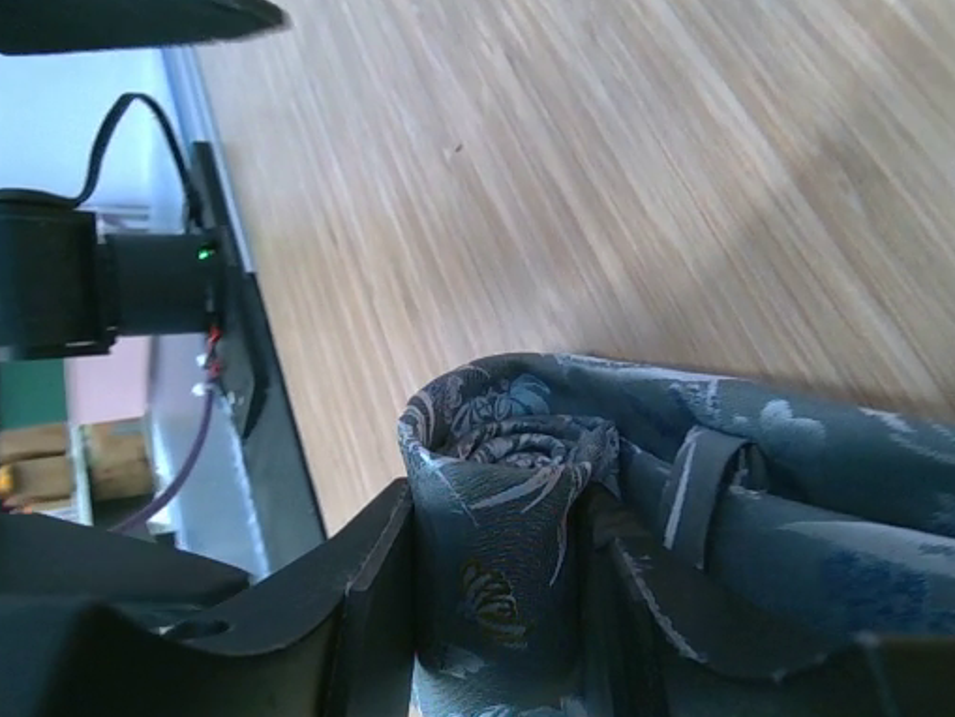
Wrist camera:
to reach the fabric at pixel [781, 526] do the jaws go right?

yes

